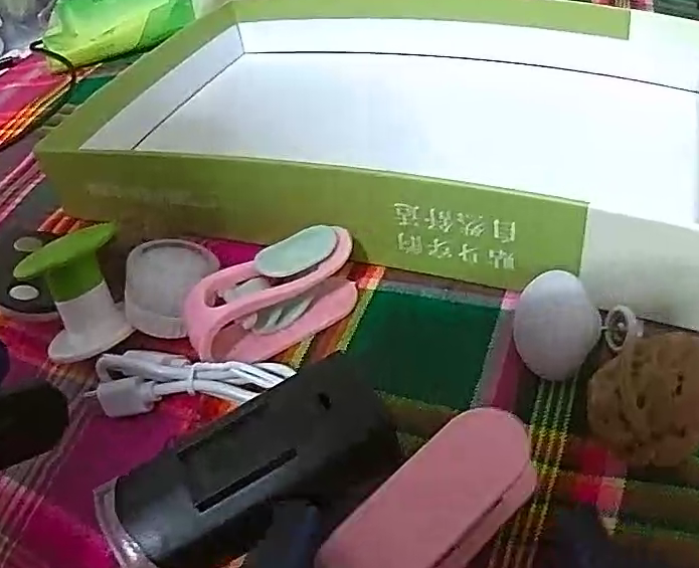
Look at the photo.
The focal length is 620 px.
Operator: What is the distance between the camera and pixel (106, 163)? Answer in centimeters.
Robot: 20.4 centimeters.
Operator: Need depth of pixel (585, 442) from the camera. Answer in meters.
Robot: 0.131 meters.
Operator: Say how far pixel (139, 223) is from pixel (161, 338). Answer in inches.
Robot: 2.6 inches.
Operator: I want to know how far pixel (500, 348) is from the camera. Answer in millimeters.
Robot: 156 millimeters.
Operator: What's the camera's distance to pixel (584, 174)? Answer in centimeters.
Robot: 20.1 centimeters.
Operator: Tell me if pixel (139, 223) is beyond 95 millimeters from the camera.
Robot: Yes.
